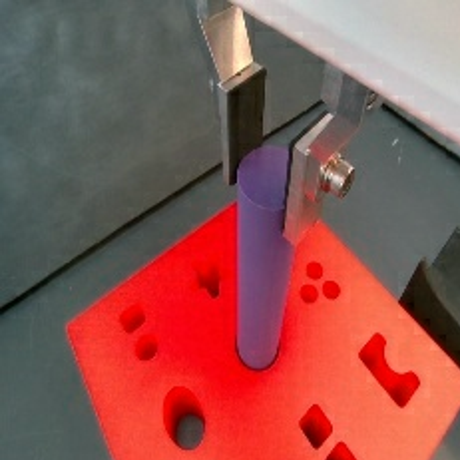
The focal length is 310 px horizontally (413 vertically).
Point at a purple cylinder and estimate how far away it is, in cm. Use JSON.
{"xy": [263, 257], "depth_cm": 15.6}
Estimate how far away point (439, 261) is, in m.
0.329
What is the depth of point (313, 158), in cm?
11.2
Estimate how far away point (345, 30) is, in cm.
6.8
